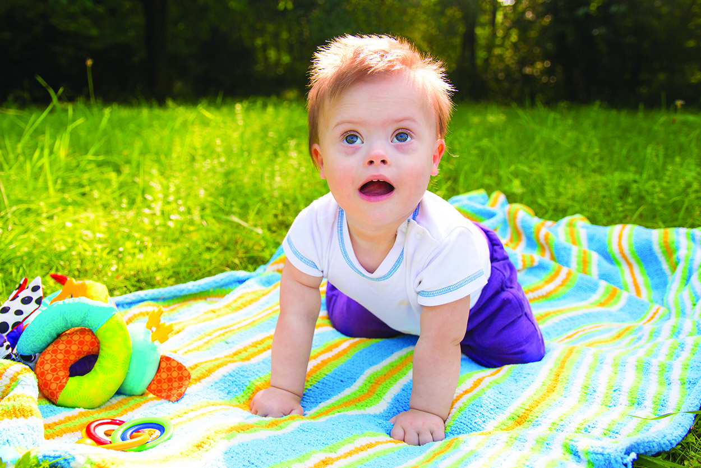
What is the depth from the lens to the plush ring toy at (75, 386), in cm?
66.8
